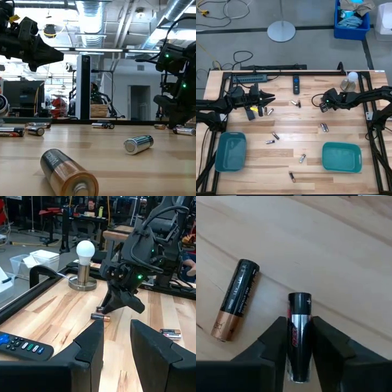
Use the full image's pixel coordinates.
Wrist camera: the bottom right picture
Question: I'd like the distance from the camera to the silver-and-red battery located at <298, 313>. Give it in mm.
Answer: ~94 millimetres

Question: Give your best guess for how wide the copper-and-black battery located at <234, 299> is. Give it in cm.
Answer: ~1.3 centimetres

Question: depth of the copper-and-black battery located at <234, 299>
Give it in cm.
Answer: ~10.1 centimetres

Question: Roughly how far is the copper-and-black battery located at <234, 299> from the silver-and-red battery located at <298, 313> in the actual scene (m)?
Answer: ~0.037 metres

